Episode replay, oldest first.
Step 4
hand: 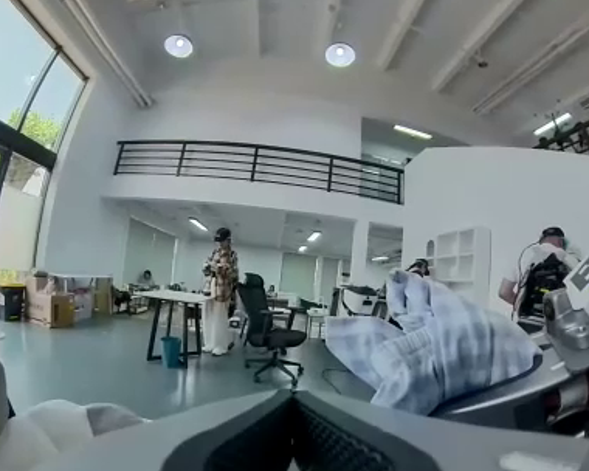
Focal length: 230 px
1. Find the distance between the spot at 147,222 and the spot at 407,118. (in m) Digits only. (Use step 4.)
6.67
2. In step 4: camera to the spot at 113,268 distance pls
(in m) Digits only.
4.43
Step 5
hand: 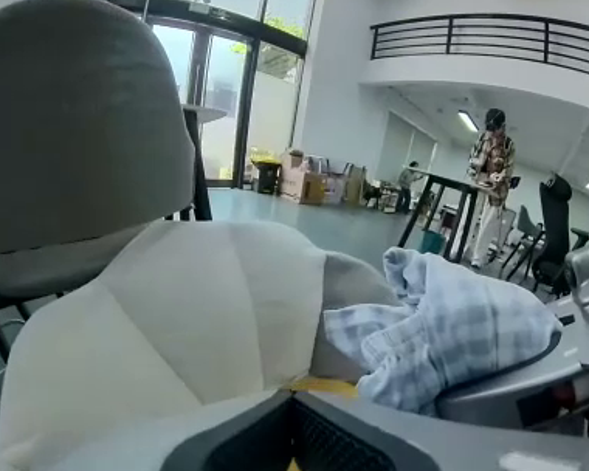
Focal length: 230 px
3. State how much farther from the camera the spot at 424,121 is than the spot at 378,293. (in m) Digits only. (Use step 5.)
5.04
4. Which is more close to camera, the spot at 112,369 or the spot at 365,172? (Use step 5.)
spot at 112,369
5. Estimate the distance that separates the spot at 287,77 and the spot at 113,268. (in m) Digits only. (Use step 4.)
5.59
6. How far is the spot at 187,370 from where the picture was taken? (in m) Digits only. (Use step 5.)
0.29
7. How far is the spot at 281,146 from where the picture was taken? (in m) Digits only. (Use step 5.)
4.03
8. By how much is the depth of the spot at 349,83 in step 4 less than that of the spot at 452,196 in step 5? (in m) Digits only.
1.31
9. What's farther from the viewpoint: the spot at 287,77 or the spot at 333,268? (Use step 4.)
spot at 333,268
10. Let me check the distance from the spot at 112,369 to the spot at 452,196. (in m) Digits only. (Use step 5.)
7.50
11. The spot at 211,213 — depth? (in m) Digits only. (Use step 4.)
5.54
